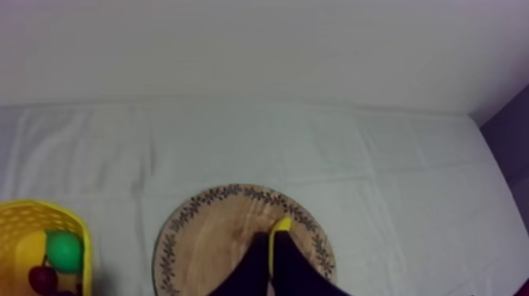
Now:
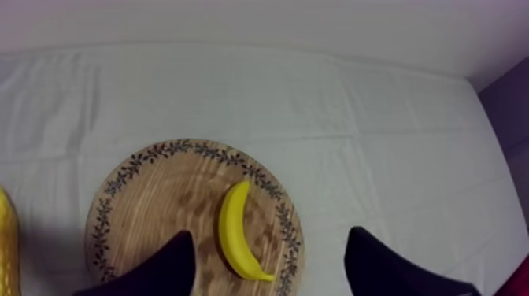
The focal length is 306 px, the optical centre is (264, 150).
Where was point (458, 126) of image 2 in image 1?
[462, 160]
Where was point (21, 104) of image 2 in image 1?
[83, 149]
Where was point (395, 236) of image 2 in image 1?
[410, 258]
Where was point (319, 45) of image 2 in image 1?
[339, 99]
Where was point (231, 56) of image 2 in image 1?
[267, 111]
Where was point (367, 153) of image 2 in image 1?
[383, 190]
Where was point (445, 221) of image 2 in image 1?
[453, 244]
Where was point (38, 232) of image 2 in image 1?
[108, 262]
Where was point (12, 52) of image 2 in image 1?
[71, 102]
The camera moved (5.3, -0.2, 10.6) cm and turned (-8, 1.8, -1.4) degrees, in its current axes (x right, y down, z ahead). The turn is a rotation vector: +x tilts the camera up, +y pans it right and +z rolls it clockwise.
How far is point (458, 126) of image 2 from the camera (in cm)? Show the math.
Same point in image 1: (462, 160)
Lens distortion: too large to triangulate
Depth by eye ≈ 80.5 cm
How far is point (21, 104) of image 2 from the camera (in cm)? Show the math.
Same point in image 1: (83, 149)
Lens distortion: too large to triangulate
Depth by eye ≈ 40.7 cm
